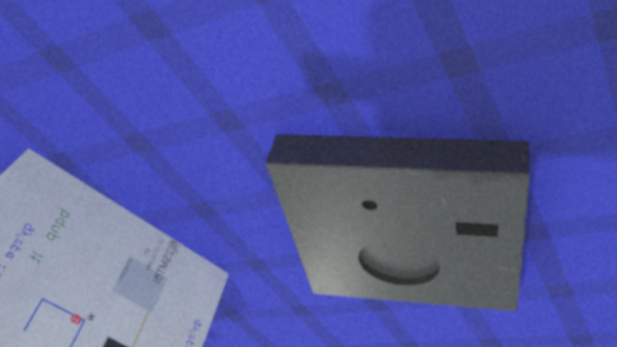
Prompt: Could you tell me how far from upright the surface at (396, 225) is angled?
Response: Around 90 degrees

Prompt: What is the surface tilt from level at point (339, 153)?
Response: Around 90 degrees

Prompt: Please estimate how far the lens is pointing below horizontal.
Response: Around 38 degrees

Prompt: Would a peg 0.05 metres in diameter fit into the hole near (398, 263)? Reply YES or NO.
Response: NO

